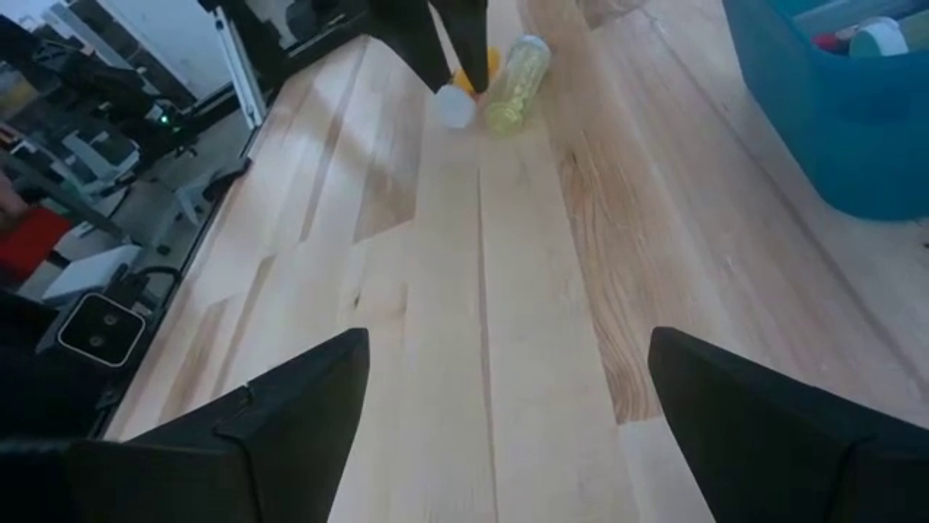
For alignment with the teal basket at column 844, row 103, how should the TCP move sideways and vertically in the tool frame?
Right: 3.4 in; up: 2.1 in.
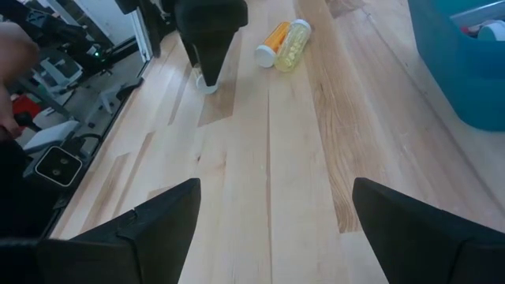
For alignment with the teal basket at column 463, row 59, how should the TCP move sideways and vertically in the tool frame?
Right: 3.6 in; up: 2.0 in.
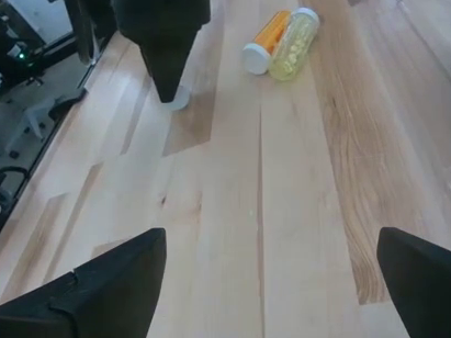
For alignment with the yellow-green bottle at column 290, row 53, how should the TCP move sideways and vertically in the tool frame?
Right: 1.2 in; up: 2.0 in.
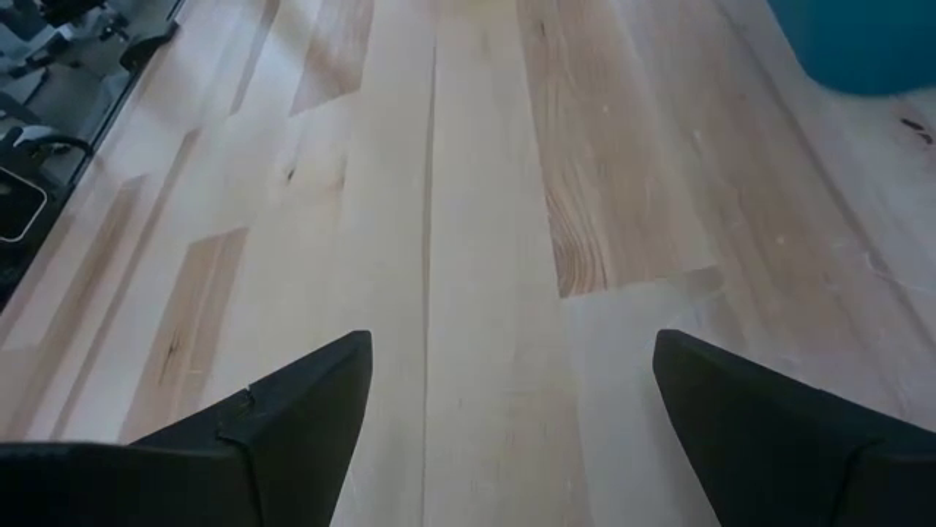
For alignment with the teal basket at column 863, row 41, how should the TCP move sideways and vertically in the tool frame?
Right: 3.7 in; up: 2.7 in.
